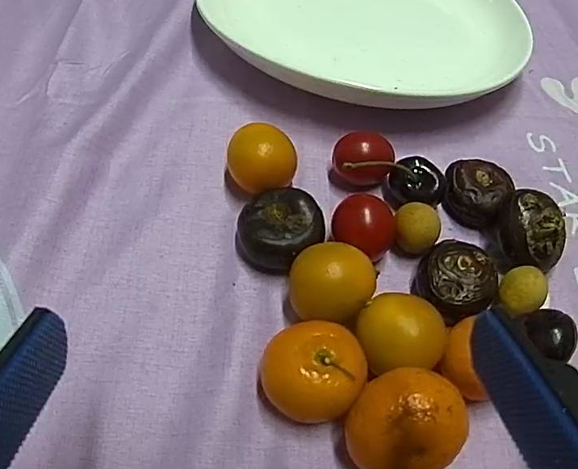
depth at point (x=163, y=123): 28.0 centimeters
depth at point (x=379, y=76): 31.1 centimeters
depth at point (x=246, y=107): 29.7 centimeters
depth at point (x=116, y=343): 20.2 centimeters
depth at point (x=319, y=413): 17.4 centimeters
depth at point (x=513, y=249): 22.2 centimeters
